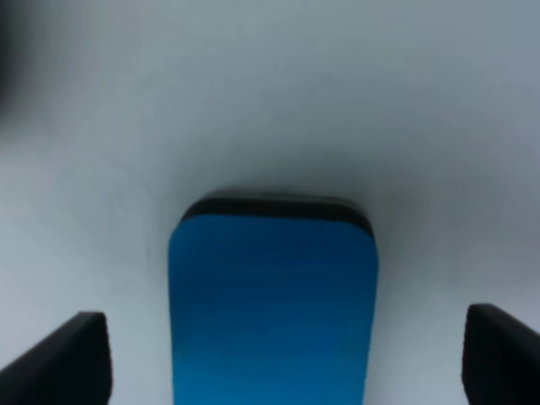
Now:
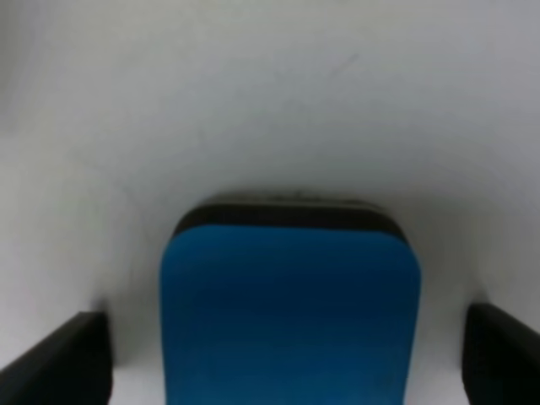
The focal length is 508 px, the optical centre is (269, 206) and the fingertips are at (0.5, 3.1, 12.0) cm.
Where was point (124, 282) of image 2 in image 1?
[142, 260]
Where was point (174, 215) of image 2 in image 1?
[181, 207]
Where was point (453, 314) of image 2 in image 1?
[409, 289]
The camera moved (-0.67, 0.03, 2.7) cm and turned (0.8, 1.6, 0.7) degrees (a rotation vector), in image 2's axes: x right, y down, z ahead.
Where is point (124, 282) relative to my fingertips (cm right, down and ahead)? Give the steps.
Same point in image 1: (142, 260)
Lens distortion: small, but the shift is too small to rely on once the turn is undone
Estimated depth ≈ 11.9 cm
Right of the camera = (x - centre x) * depth / focal length = (124 - 269) * 11.9 / 508 = -3.4 cm
Down from the camera = (y - centre y) * depth / focal length = (282 - 206) * 11.9 / 508 = 1.8 cm
Offset = (right, down, depth) - fingertips = (-3.4, 1.8, 11.9) - (0.5, 3.1, 12.0) = (-3.9, -1.3, -0.1) cm
Between the fingers? maybe
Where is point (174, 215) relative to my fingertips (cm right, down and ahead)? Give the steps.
Same point in image 1: (181, 207)
Lens distortion: small
With the camera's turn undone = (181, 207) rotated by (-0.8, -1.6, -0.7) degrees = (166, 215)
Disparity in x = 166 - 174 = -8 px, too small to triangulate
Estimated depth ≈ 11.4 cm
Right of the camera = (x - centre x) * depth / focal length = (174 - 269) * 11.4 / 508 = -2.1 cm
Down from the camera = (y - centre y) * depth / focal length = (215 - 206) * 11.4 / 508 = 0.2 cm
Offset = (right, down, depth) - fingertips = (-2.1, 0.2, 11.4) - (0.5, 3.1, 12.0) = (-2.6, -2.9, -0.6) cm
Between the fingers? no
